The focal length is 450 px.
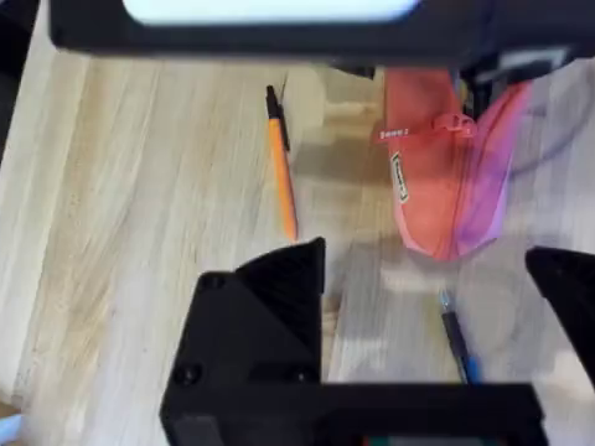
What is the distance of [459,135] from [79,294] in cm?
39.1

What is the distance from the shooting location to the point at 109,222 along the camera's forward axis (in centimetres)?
46.7

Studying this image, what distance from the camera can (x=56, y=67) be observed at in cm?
51.5

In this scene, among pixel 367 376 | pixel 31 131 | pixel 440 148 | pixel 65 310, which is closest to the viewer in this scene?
pixel 440 148

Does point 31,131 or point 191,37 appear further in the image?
point 31,131

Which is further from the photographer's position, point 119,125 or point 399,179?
point 119,125

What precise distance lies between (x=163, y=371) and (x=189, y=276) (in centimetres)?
9.0

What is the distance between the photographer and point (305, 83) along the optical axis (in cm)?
41.9

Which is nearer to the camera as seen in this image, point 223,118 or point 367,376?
point 367,376

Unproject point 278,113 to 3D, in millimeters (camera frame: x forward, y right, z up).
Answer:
(418, -17, 101)

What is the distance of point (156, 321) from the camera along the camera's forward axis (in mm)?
436

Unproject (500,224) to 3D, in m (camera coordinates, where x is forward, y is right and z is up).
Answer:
(0.348, 0.160, -0.001)

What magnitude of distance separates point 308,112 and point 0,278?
1.225 ft

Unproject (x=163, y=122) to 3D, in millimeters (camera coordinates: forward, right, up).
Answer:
(463, -134, 101)

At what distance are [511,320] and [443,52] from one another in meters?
0.29

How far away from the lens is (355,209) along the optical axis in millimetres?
390

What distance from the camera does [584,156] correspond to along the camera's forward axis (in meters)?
0.34

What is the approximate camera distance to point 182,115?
456 mm

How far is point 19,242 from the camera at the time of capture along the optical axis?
19.67 inches

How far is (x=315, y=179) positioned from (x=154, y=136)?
176mm

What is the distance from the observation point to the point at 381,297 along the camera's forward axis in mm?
373

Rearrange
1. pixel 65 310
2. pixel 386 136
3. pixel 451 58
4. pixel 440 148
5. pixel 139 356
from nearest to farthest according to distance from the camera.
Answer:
pixel 451 58
pixel 440 148
pixel 386 136
pixel 139 356
pixel 65 310

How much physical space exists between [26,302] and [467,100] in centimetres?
46.8
